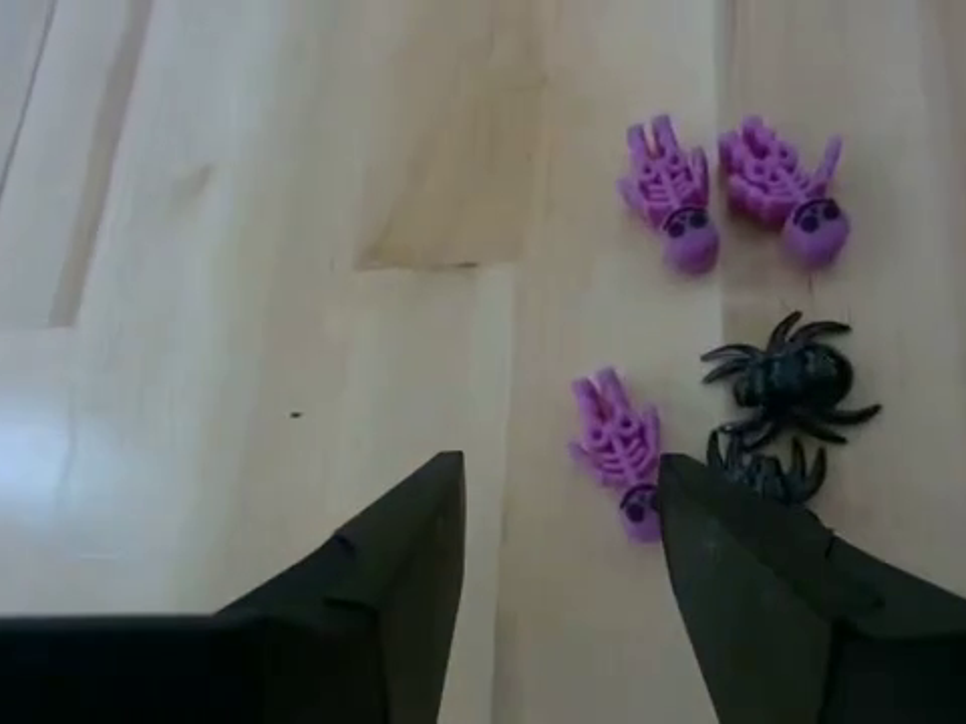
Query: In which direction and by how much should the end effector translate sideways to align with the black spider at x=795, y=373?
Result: right by 4.7 cm
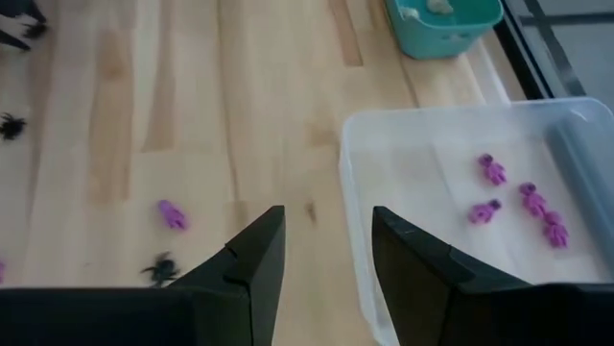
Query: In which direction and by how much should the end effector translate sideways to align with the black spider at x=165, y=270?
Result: left by 13.2 cm
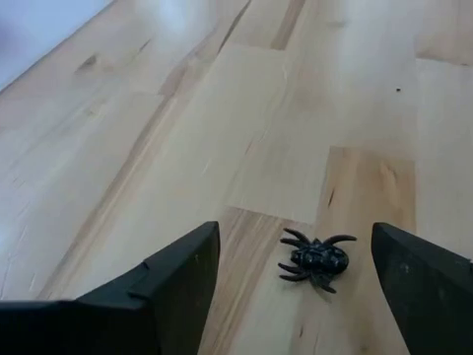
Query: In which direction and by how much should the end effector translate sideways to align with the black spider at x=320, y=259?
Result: right by 1.1 cm
